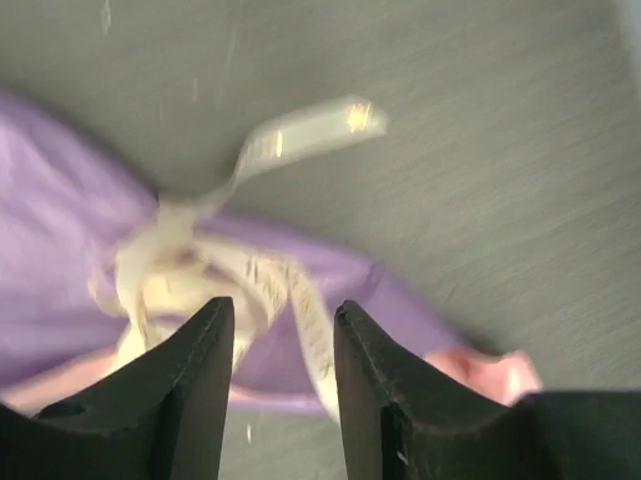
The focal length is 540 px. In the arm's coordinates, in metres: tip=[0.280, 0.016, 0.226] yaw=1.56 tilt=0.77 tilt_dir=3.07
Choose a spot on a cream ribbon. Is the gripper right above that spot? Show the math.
Cream ribbon: at (178, 266)
Spot straight below the gripper: (266, 239)
Gap right in the image: about -0.050 m
Gap up in the image: about -0.010 m
Image right, in the arm's axes = (cos(yaw), sin(yaw)) = (cos(1.56), sin(1.56)) = (0.011, 1.000)
Image up, in the arm's axes = (-sin(yaw), cos(yaw)) = (-1.000, 0.011)
Move = gap right * image right + gap up * image up = -0.050 * (0.011, 1.000) + (-0.010) * (-1.000, 0.011) = (0.009, -0.050) m
Goal = tip + move = (0.280, 0.016) + (0.009, -0.050) = (0.289, -0.034) m
Distance to move = sqrt(0.009^2 + (-0.050)^2) = 0.051 m
Lined up (within 0.02 m)? 0.051 >= 0.02, so no
